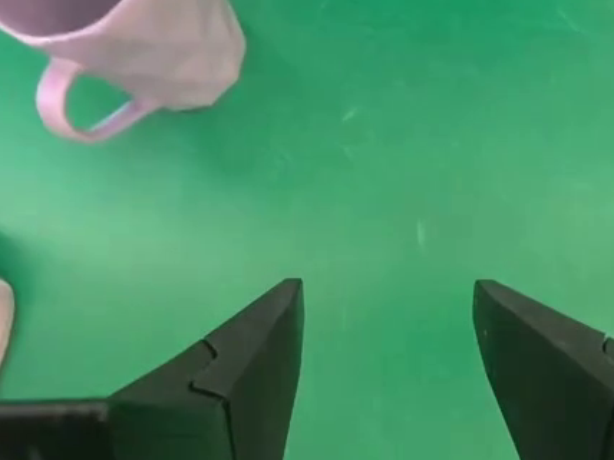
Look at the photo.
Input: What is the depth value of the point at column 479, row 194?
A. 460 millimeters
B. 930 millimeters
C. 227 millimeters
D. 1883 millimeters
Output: C. 227 millimeters
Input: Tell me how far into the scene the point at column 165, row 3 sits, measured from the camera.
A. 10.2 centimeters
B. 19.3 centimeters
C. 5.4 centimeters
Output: B. 19.3 centimeters
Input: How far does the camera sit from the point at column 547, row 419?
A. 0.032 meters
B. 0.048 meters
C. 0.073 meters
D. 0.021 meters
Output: C. 0.073 meters
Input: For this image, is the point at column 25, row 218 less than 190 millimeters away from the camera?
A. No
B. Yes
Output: A. No
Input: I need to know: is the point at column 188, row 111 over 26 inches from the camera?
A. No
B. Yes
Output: A. No
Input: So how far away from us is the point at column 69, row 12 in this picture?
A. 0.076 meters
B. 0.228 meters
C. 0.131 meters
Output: B. 0.228 meters
